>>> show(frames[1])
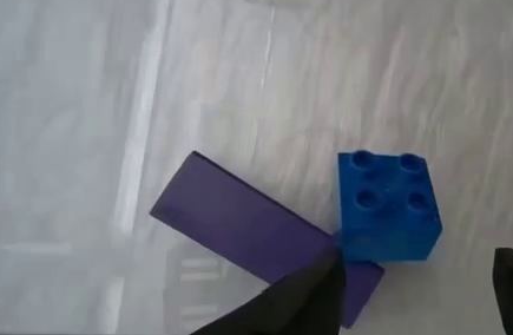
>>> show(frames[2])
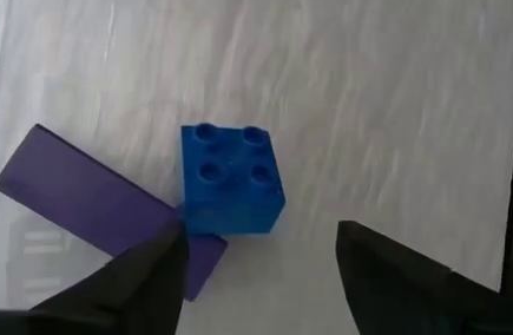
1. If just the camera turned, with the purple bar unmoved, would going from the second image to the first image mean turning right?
No.
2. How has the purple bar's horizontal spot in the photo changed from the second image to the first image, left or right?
Right.
